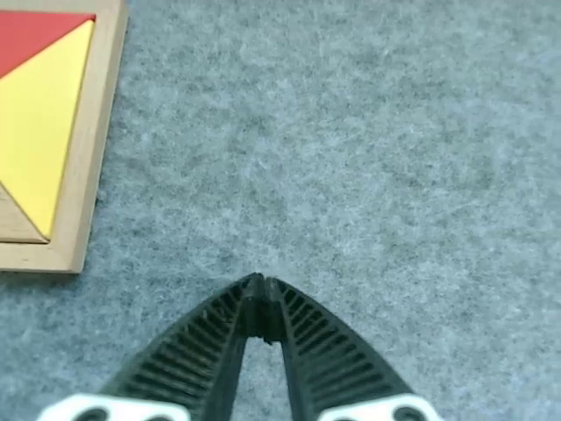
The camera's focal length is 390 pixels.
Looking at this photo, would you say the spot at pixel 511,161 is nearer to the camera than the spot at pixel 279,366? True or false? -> false
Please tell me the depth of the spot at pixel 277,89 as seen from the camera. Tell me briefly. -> That's 0.170m.
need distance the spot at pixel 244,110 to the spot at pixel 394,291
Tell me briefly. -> Close to 0.095m.
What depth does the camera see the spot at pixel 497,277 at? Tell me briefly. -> Roughly 0.149m from the viewpoint.
